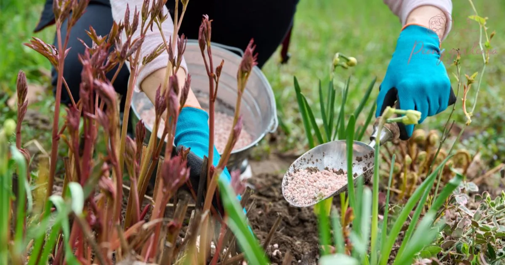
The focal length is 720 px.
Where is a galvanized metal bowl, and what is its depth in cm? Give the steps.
Location: (226, 98)
Endpoints: (134, 92), (277, 117)
Size in pixels = √((277 − 134)² + (117 − 92)²) = 145 px
Actual size ≈ 28.3 cm
Depth = focal length × actual size / size in pixels = 720 × 28.3 / 145 = 140.5 cm
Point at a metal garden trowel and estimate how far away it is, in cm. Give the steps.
Location: (359, 153)
Endpoints: (282, 189), (455, 96)
Size in pixels = √((455 − 282)² + (189 − 96)²) = 196 px
Actual size ≈ 28.7 cm
Depth = focal length × actual size / size in pixels = 720 × 28.7 / 196 = 105.4 cm
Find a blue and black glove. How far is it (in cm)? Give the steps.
Location: (416, 77)
Endpoints: (409, 138), (420, 25)
Size in pixels = √((420 − 409)² + (138 − 25)²) = 114 px
Actual size ≈ 16.9 cm
Depth = focal length × actual size / size in pixels = 720 × 16.9 / 114 = 106.7 cm
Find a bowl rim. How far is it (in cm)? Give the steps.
Location: (254, 70)
Endpoints: (133, 91), (275, 102)
Size in pixels = √((275 − 133)² + (102 − 91)²) = 142 px
Actual size ≈ 26.0 cm
Depth = focal length × actual size / size in pixels = 720 × 26.0 / 142 = 131.8 cm
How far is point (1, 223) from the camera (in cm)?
68.4
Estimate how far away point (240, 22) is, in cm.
139.2
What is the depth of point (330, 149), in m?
1.055
